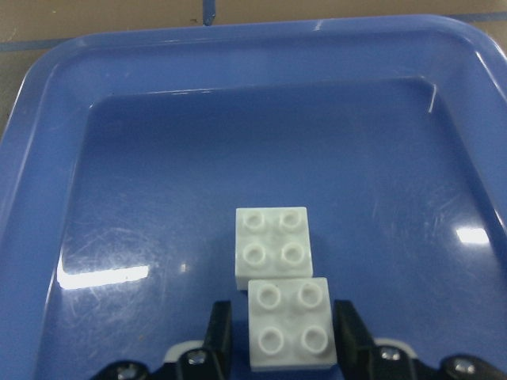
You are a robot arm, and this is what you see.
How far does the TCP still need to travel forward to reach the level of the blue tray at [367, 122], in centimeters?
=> 6.9 cm ahead.
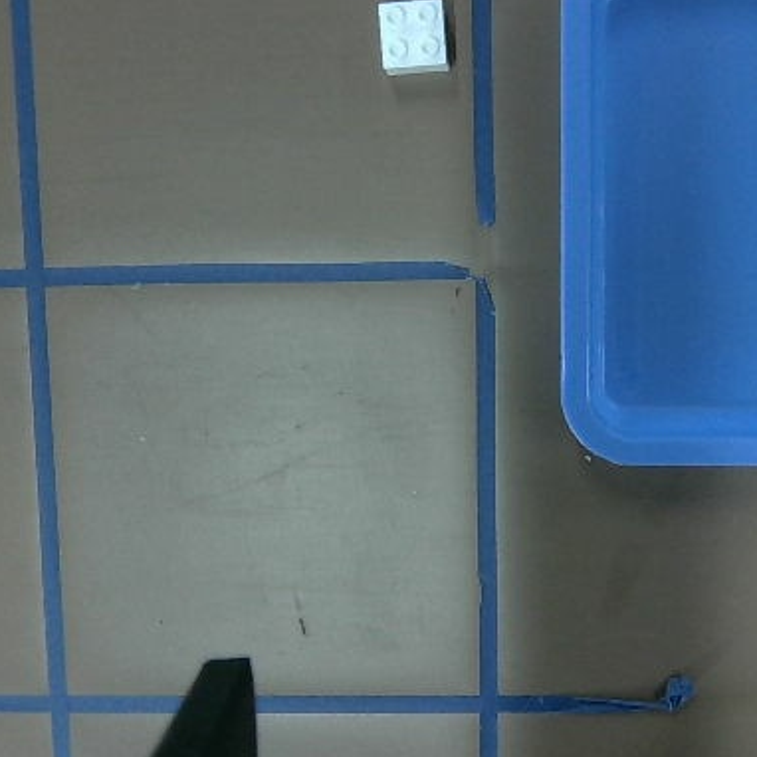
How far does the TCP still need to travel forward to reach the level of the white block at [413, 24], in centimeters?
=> 32.7 cm ahead.
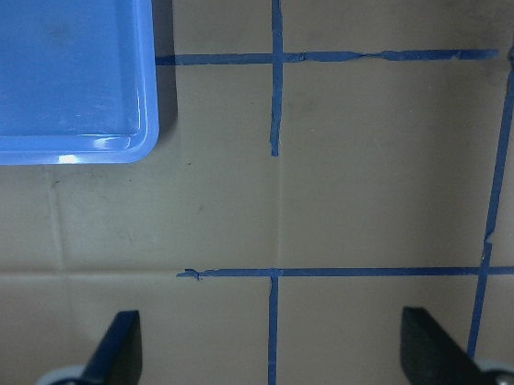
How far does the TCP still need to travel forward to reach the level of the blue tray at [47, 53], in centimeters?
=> 29.0 cm ahead.
